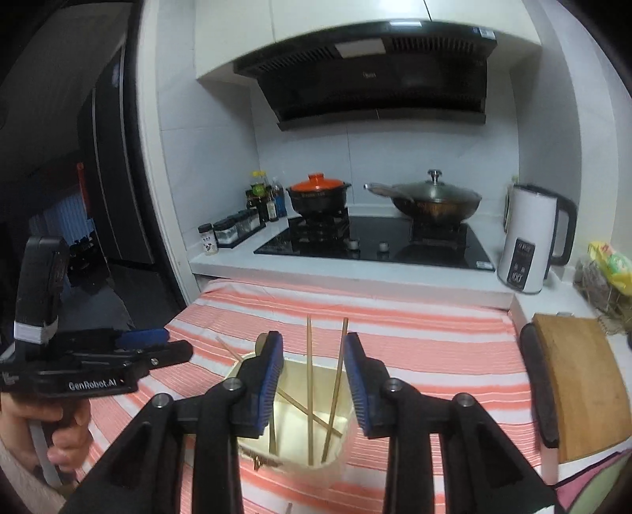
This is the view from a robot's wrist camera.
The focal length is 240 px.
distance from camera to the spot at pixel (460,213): 59.0 cm.
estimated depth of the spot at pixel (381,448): 26.4 cm.
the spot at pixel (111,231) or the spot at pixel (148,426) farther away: The spot at pixel (111,231).
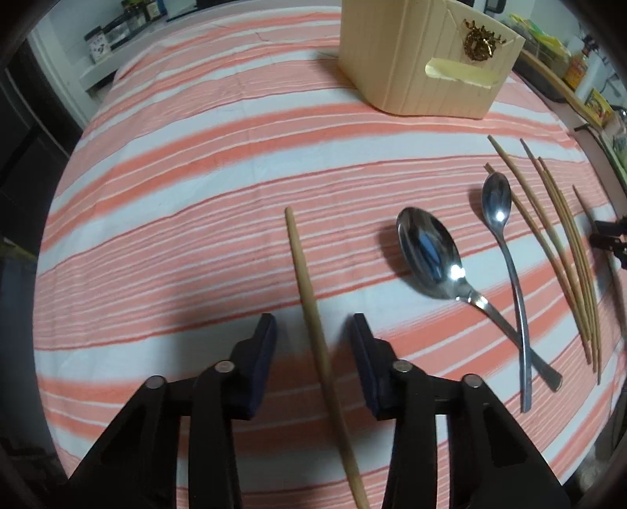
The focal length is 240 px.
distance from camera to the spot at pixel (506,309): 12.1 cm.
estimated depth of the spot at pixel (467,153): 16.5 cm.
